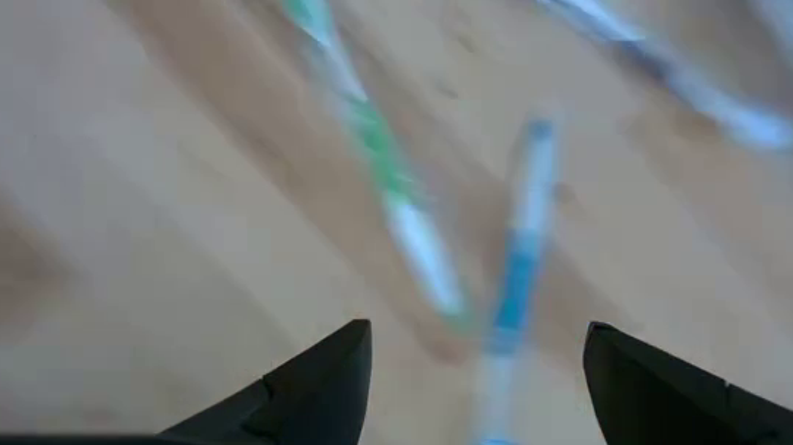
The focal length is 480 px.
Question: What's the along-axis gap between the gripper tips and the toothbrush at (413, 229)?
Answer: Roughly 11.7 cm

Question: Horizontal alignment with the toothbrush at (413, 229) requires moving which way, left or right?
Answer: Left

